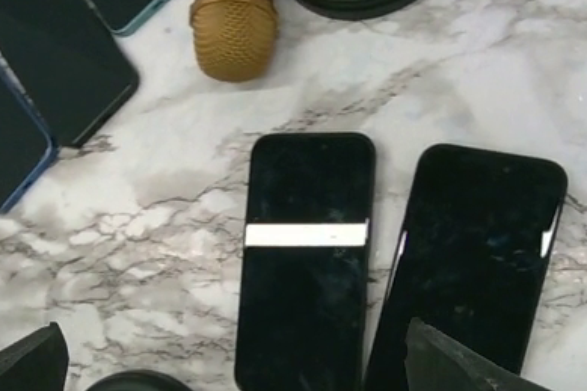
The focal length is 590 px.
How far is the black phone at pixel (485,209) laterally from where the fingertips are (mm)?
Approximately 118 mm to the right.
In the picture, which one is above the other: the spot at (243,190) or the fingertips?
In the picture, the spot at (243,190) is above the fingertips.
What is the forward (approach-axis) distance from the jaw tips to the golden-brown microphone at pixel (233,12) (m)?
Roughly 0.215 m.
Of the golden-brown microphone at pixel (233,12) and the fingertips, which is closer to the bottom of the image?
The fingertips are nearer the bottom of the image than the golden-brown microphone at pixel (233,12).
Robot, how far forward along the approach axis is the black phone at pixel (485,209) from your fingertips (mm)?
125 mm ahead.
